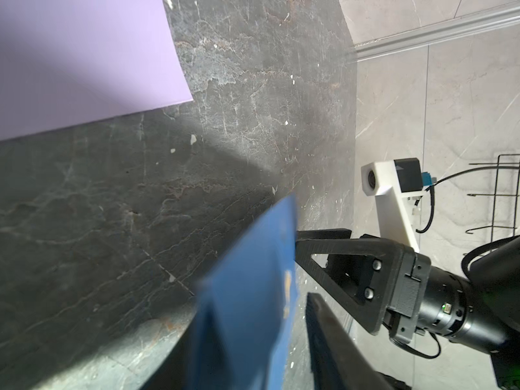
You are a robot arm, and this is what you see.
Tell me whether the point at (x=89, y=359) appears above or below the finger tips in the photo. Below
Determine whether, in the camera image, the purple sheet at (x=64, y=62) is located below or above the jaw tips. Above
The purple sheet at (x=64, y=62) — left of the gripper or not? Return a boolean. True
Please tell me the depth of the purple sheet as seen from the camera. 8.2 cm
